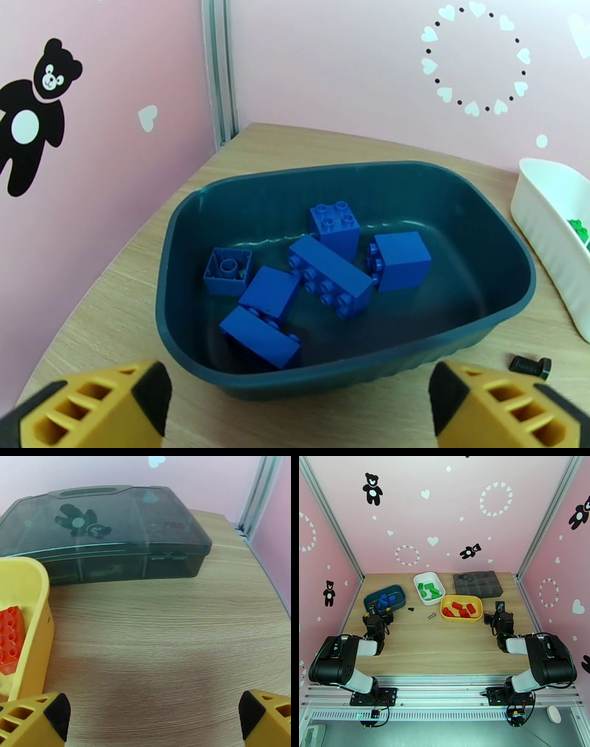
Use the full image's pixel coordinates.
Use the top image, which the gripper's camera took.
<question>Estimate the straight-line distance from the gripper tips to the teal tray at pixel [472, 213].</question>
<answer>21.1 cm</answer>
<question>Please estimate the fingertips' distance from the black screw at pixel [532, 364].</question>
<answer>18.7 cm</answer>
